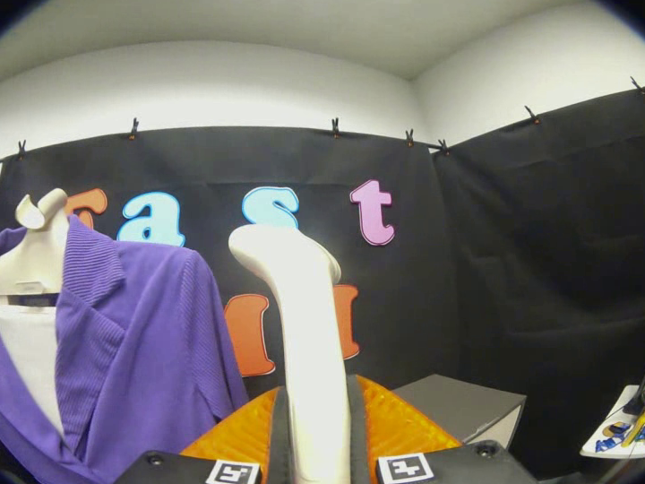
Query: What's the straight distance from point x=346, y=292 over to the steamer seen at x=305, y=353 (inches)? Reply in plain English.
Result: The straight-line distance between point x=346, y=292 and the steamer seen at x=305, y=353 is 37.1 inches.
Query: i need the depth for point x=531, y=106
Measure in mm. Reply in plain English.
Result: From the viewpoint of this photo, point x=531, y=106 is 1361 millimetres away.
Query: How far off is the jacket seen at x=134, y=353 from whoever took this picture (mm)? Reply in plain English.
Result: Measured from the camera, the jacket seen at x=134, y=353 is 230 millimetres away.
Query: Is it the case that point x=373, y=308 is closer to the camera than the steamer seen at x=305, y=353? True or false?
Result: false
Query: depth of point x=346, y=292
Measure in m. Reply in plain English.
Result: The camera is separated from point x=346, y=292 by 1.046 metres.
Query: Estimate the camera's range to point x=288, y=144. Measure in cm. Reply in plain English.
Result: Point x=288, y=144 has a depth from the camera of 115.2 centimetres.
